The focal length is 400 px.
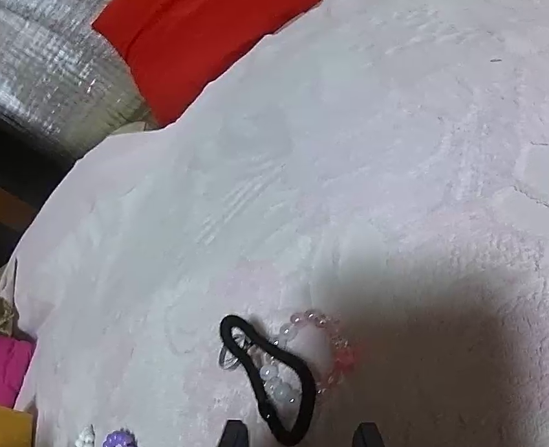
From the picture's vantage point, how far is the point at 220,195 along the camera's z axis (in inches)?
12.33

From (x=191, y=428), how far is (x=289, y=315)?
86 millimetres

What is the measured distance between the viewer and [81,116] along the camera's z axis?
3.299 ft

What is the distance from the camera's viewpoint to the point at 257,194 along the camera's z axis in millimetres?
272

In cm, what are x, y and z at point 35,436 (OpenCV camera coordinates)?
(-30.7, 24.0, 37.7)

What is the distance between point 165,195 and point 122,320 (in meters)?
0.148

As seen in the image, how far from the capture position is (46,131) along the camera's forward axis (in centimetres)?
101.0

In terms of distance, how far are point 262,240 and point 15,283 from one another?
71.8 cm

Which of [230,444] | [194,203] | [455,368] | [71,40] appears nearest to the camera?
[230,444]

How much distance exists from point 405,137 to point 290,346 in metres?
0.129

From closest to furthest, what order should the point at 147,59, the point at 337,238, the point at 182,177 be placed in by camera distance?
the point at 337,238 → the point at 182,177 → the point at 147,59

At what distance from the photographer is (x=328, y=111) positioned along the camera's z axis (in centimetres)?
27.9

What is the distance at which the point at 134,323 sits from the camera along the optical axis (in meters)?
0.305

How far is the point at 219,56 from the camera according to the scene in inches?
26.94

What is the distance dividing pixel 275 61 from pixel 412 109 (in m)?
0.256

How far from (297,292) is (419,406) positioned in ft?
0.285

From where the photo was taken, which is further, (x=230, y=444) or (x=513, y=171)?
(x=513, y=171)

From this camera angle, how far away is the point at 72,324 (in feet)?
1.457

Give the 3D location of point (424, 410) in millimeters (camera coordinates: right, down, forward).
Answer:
(54, 64, 122)

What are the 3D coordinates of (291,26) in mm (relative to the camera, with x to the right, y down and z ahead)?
(19, -273, 500)

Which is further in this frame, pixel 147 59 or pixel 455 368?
pixel 147 59

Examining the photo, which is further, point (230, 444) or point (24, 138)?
point (24, 138)

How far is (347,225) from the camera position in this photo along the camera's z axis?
199 millimetres
